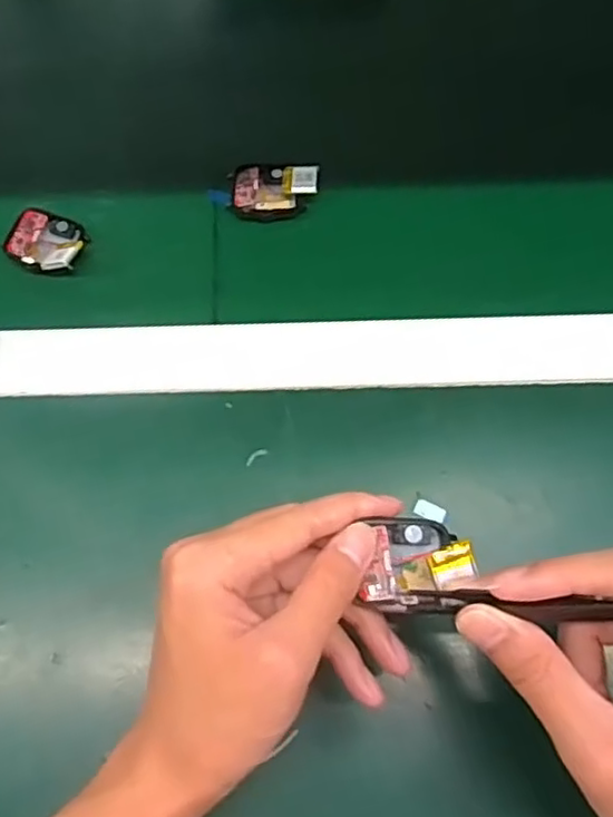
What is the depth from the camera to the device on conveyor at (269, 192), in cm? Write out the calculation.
Edge pixels: (229, 190), (318, 192)
Real size across the line of sight: about 5.6 cm
Size in the image = sqrt((318 - 229)^2 + (192 - 190)^2) = 89 px
Focal length: about 700 px
Distance = focal length * real size / size in the image = 700 * 5.6 / 89 = 44.0 cm
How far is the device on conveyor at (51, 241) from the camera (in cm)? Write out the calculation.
Edge pixels: (12, 225), (79, 260)
Real size across the line of sight: about 4.6 cm
Size in the image = sqrt((79 - 12)^2 + (260 - 225)^2) = 76 px
Distance = focal length * real size / size in the image = 700 * 4.6 / 76 = 42.4 cm
